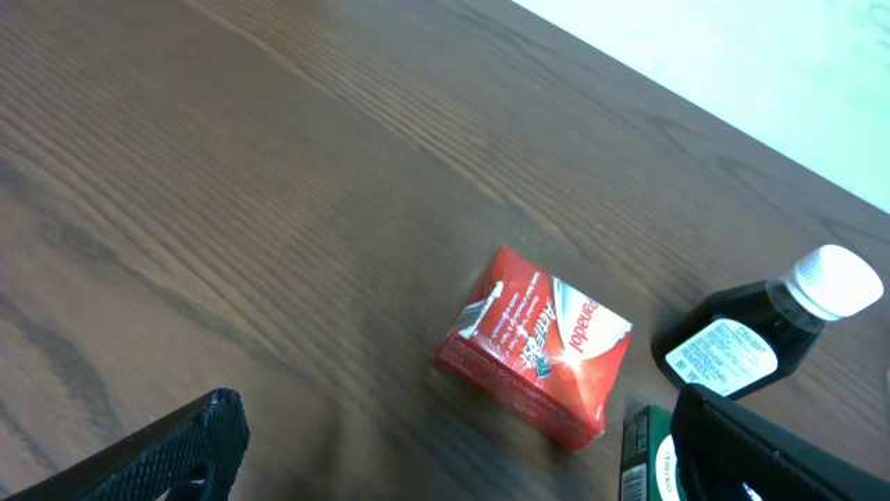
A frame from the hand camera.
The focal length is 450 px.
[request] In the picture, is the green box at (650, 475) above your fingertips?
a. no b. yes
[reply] a
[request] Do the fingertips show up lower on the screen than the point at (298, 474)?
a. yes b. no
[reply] b
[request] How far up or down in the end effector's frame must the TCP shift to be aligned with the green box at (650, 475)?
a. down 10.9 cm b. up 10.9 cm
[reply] a
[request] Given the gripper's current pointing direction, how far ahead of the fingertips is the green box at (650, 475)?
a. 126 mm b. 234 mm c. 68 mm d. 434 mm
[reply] c
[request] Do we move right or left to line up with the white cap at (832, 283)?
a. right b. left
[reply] a
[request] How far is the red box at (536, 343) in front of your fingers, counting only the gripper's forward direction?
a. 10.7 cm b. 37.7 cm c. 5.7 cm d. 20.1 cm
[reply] a
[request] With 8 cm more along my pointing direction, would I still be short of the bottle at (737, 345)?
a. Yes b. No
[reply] a
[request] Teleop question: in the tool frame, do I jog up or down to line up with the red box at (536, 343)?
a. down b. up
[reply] a
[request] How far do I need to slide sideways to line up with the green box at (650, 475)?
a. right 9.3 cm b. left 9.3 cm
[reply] a
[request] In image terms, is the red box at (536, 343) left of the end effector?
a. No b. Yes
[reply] a
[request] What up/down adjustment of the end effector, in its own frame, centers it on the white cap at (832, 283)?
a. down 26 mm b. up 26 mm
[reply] a
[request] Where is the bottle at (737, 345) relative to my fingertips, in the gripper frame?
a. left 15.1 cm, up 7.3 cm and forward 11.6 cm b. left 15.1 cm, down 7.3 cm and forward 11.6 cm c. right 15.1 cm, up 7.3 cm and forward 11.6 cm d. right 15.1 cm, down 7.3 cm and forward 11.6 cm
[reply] d
